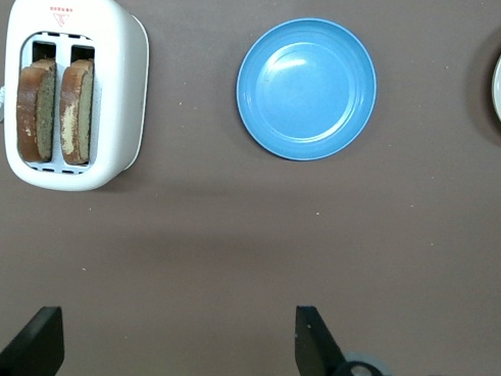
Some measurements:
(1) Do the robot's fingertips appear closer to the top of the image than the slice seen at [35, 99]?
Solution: no
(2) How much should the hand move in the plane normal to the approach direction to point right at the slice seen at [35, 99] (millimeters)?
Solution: 154mm to the left, 106mm up
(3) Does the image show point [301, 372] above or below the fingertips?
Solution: below
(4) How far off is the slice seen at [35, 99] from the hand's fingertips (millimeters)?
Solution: 291mm
